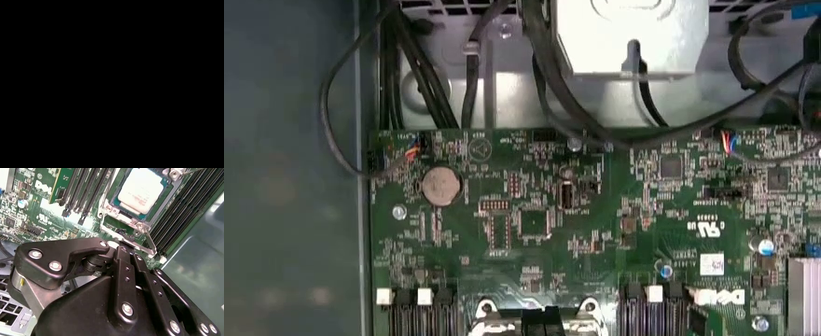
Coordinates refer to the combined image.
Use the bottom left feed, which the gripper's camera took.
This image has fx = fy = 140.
real distance the cpu cover at pixel x=123, y=219 to the spot at x=115, y=187: 4.0 cm
the spot at x=201, y=234 → the spot at x=213, y=176 length: 6.8 cm
the cpu cover at pixel x=123, y=219/the spot at x=131, y=286 closer to camera: The spot at x=131, y=286
distance camera to the spot at x=126, y=220: 18.2 cm
the spot at x=217, y=239 / the spot at x=126, y=220 distance: 10.5 cm
the spot at x=131, y=286 distance from the spot at x=168, y=274: 14.2 cm
